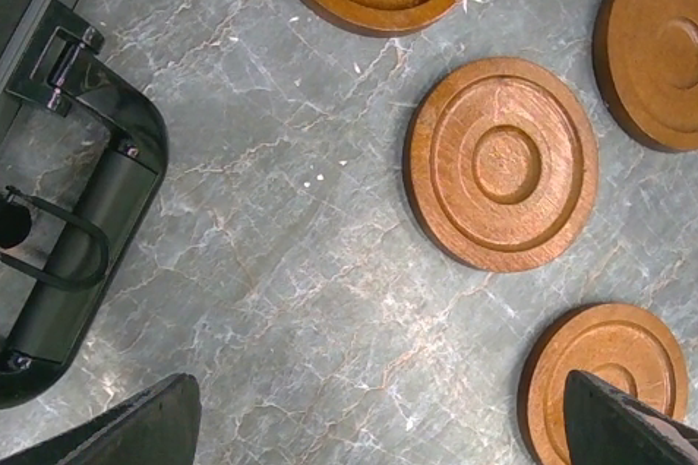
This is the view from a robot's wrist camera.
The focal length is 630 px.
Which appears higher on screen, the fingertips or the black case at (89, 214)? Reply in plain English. In the frame, the black case at (89, 214) appears higher than the fingertips.
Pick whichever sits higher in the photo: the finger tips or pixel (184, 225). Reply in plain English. Pixel (184, 225) is higher in the photo.
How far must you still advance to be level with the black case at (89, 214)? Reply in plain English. In the gripper's forward direction, the gap from the tips to the black case at (89, 214) measures 4 inches.
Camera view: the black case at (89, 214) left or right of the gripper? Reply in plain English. With respect to the fingers, the black case at (89, 214) is located on the left.
